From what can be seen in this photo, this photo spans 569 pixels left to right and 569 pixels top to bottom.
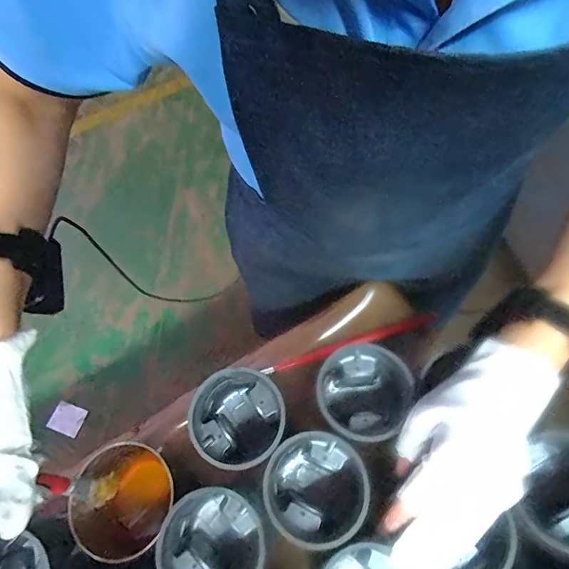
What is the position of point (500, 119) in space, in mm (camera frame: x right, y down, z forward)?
(119, -91, 218)

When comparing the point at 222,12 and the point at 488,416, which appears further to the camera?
the point at 488,416

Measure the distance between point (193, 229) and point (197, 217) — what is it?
5.8 cm

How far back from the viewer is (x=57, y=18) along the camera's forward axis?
9.66 inches

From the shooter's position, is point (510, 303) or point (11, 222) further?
point (510, 303)

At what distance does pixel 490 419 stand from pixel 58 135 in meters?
0.442

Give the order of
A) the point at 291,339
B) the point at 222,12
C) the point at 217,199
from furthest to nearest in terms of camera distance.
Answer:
the point at 217,199
the point at 291,339
the point at 222,12

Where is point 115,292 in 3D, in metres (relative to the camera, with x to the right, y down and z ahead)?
(-0.607, 0.030, 1.428)

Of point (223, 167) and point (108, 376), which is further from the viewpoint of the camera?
point (223, 167)

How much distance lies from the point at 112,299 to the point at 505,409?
4.448 feet

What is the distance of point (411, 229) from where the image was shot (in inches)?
13.17

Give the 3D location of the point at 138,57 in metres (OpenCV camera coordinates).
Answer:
(-0.091, -0.141, 0.247)

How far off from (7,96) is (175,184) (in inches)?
61.15

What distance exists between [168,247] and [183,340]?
39.2 centimetres

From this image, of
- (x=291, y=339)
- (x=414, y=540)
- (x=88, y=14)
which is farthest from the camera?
(x=291, y=339)

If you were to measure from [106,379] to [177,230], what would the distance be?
2.054 ft

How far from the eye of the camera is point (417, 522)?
12.12 inches

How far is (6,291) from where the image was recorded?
11.72 inches

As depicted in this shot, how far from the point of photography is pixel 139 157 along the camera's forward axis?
1800 mm

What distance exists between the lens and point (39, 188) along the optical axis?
0.345 metres

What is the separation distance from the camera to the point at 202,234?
1572mm

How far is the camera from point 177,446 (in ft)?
1.515

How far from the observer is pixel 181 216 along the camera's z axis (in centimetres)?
165.3
